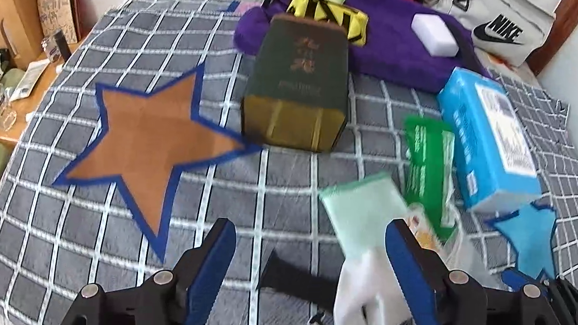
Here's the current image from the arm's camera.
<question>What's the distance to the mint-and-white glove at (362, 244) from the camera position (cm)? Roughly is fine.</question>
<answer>around 19 centimeters</answer>
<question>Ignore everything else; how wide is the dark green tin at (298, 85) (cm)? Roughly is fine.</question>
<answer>around 8 centimeters</answer>
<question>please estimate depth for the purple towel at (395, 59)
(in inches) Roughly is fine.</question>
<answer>around 11 inches</answer>
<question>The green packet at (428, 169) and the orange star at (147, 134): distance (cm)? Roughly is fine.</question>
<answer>around 26 centimeters</answer>
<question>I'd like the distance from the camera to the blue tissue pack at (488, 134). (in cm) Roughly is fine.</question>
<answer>around 23 centimeters</answer>
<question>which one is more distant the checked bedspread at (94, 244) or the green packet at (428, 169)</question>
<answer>the green packet</answer>
